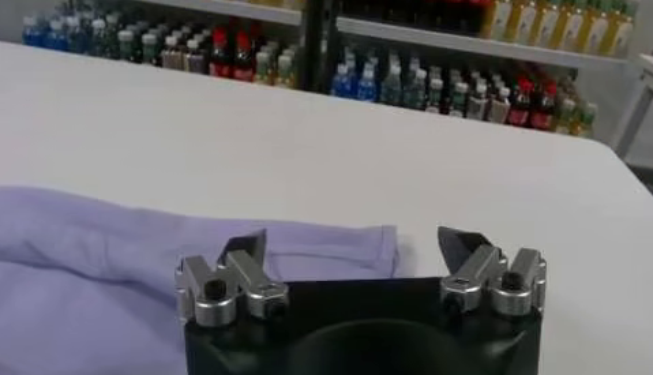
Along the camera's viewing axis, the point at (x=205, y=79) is 61 centimetres out.
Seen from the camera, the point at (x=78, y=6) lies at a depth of 161 centimetres.
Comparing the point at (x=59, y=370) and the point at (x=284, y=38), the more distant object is the point at (x=284, y=38).
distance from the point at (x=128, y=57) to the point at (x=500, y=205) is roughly 138 centimetres
